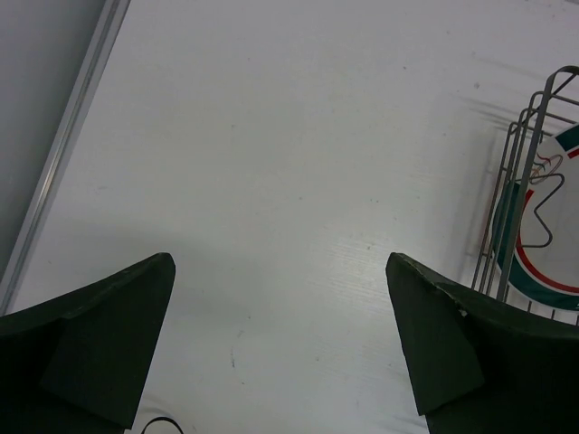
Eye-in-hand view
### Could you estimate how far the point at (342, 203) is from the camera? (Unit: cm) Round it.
Approx. 42 centimeters.

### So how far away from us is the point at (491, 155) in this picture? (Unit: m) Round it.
Approx. 0.44 meters.

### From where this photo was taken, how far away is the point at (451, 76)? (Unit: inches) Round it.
Approx. 18 inches.

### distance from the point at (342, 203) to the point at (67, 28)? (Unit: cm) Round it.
Approx. 45 centimeters.

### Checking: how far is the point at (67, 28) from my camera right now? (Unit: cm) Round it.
Approx. 49 centimeters.

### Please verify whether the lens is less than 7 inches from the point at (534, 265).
Nope.

